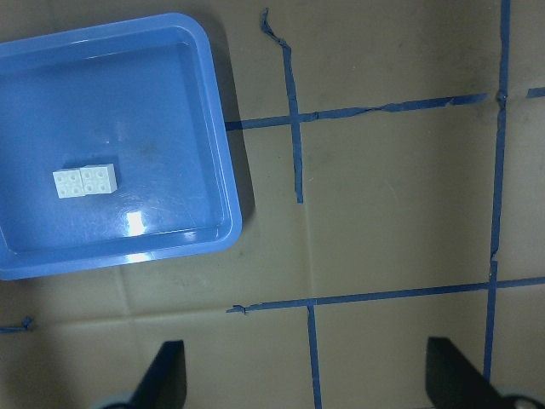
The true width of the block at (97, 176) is 3.6 cm.
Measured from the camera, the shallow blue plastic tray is 45.4 cm away.
